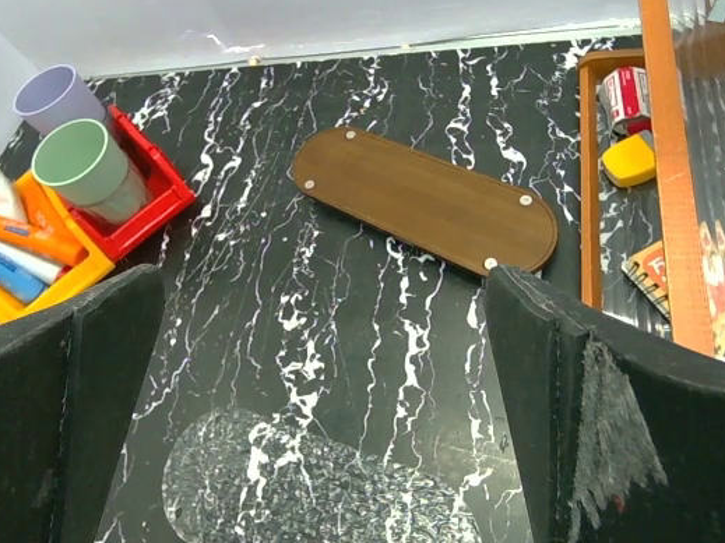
L/R of the wooden tray at column 481, row 222 w.r.t. gripper: right
forward reach from the fingertips to the wooden tray at column 481, row 222: 24.5 cm
